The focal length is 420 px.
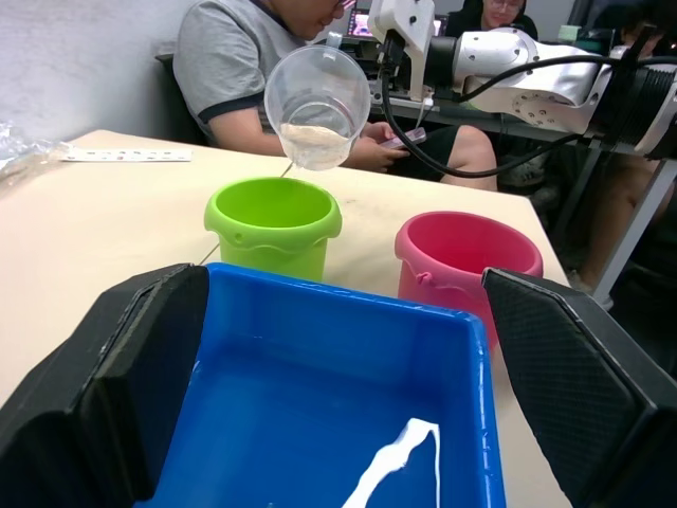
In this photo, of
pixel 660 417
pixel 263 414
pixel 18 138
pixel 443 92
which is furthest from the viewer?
pixel 18 138

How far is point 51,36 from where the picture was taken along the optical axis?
681 millimetres

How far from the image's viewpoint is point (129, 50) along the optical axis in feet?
2.695

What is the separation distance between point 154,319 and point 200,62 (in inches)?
36.71

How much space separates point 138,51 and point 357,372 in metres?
0.840

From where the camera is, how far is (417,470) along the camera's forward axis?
9.97 inches

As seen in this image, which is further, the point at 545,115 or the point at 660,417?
the point at 545,115

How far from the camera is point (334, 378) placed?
1.013 feet

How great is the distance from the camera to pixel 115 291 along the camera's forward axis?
7.3 cm

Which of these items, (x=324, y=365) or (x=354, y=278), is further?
(x=354, y=278)

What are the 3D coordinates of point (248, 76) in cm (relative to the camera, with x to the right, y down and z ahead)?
(-17.5, -37.4, 87.4)

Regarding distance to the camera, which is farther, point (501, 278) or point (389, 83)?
point (389, 83)

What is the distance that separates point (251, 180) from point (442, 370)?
0.812 feet

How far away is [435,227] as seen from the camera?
0.374 meters

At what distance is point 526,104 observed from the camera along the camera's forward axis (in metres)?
0.349

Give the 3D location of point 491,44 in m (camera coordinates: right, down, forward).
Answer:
(0.133, -0.173, 0.338)

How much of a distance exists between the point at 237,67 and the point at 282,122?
570 mm

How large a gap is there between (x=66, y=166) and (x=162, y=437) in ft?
2.549

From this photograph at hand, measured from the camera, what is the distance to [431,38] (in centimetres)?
35.6

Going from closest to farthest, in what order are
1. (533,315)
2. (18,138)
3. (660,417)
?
(660,417) → (533,315) → (18,138)

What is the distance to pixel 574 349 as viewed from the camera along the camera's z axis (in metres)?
0.067

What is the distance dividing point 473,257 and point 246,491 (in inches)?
10.52

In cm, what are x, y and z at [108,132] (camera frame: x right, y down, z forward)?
(-43.0, -23.4, 80.0)
